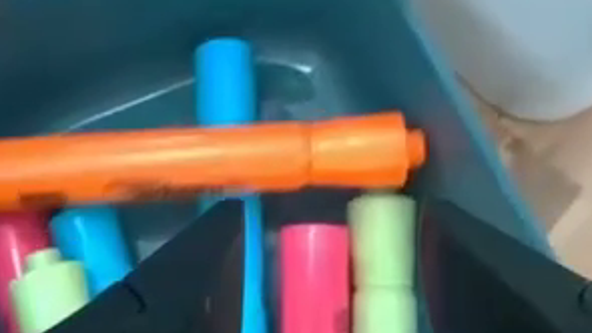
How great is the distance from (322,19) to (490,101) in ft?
0.19

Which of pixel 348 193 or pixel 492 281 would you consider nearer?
pixel 492 281

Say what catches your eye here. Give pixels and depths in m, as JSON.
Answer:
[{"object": "orange highlighter", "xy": [173, 159], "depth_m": 0.155}]

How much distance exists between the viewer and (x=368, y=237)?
16.3cm

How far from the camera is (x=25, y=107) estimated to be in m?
0.18

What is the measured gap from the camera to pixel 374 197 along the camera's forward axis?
0.537ft

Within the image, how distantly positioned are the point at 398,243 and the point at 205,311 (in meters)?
0.10

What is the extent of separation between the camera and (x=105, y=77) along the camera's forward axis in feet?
0.61

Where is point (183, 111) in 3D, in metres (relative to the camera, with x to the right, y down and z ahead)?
(-0.033, -0.016, 0.191)

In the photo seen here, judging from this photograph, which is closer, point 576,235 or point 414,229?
point 414,229

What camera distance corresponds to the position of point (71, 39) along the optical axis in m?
0.17

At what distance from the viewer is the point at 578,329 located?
0.218 ft

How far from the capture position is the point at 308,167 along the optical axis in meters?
0.16

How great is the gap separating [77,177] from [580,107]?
0.14m

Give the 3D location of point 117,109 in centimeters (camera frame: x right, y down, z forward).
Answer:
(-5.3, -1.7, 19.0)

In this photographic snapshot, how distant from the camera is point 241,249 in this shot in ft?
0.31

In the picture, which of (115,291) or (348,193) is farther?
(348,193)

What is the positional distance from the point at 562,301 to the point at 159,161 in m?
0.10
